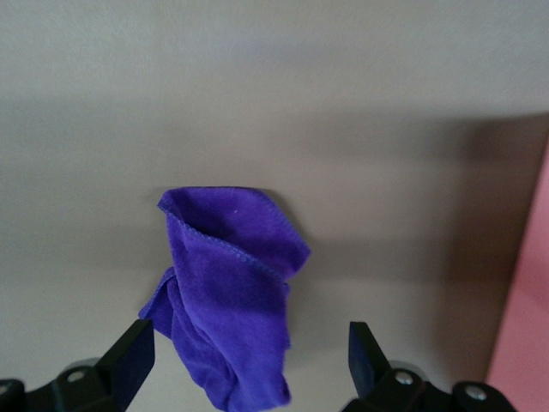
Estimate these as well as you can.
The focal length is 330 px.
Of pixel (38, 395) and pixel (467, 20), the camera is farther from pixel (467, 20).
The camera sees pixel (388, 50) at a depth of 18.9 cm.
From the lens, the cloth at pixel (232, 293) is about 19.2 cm away.
Looking through the camera, pixel (266, 266) is about 19.0 cm away.
The depth of pixel (120, 24) is 19.0 cm.
Pixel (516, 27) has a depth from the camera of 18.2 cm.
